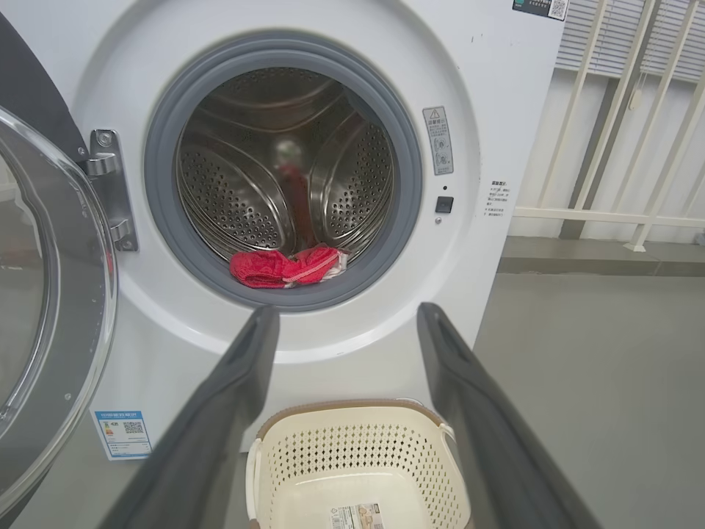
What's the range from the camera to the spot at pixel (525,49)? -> About 383 mm.
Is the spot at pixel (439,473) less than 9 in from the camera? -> No.
